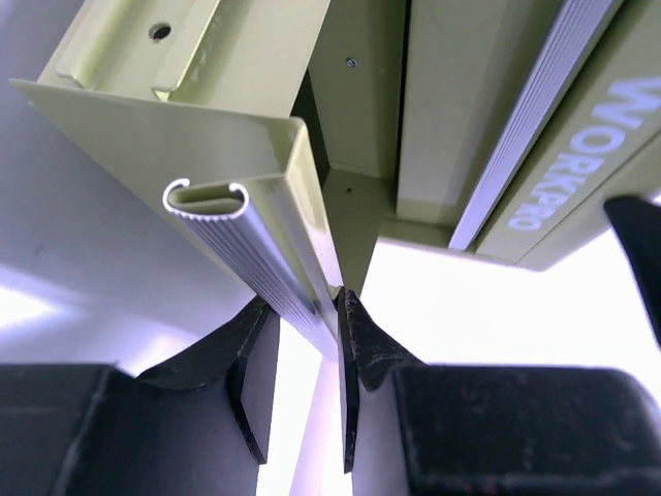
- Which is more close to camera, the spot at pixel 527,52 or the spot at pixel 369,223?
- The spot at pixel 527,52.
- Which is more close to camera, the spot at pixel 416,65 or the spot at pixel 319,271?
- The spot at pixel 319,271.
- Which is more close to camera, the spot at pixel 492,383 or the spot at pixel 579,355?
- The spot at pixel 492,383.
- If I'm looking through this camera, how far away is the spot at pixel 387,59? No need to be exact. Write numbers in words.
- Seven inches.
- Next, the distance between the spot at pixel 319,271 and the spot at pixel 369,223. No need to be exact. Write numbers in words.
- Eight inches.
